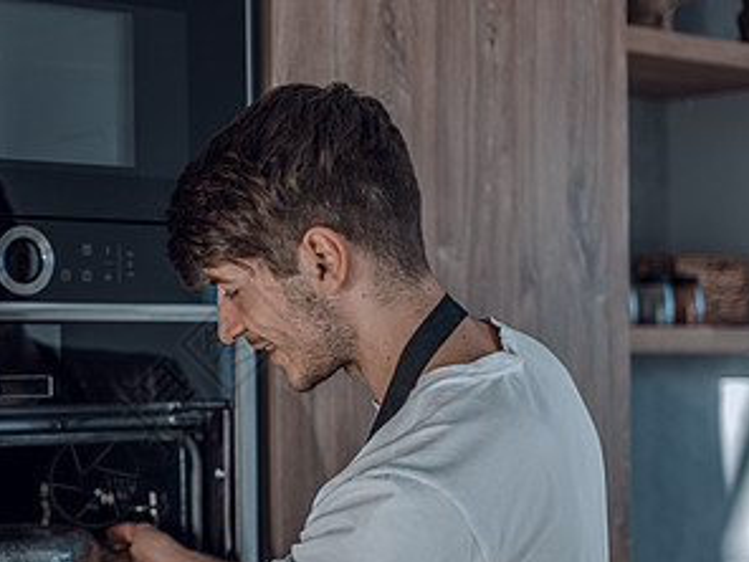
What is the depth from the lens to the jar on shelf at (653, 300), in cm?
236.5
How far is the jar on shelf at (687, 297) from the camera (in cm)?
237.3
